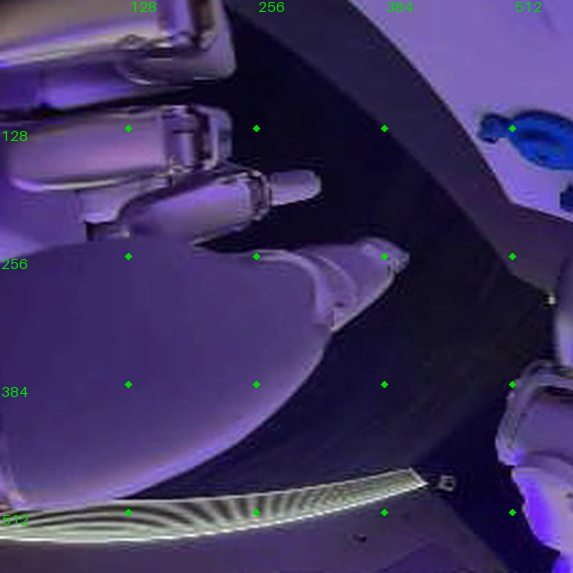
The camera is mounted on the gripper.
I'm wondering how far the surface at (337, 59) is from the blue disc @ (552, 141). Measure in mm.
189 mm

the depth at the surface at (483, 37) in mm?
125 mm

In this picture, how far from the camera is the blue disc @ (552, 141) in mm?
169 mm

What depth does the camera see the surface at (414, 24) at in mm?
144 mm

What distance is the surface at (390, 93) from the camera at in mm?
262 mm

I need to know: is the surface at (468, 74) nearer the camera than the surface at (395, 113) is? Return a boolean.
True

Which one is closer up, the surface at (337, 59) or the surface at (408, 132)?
The surface at (337, 59)

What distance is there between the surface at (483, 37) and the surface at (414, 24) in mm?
43 mm

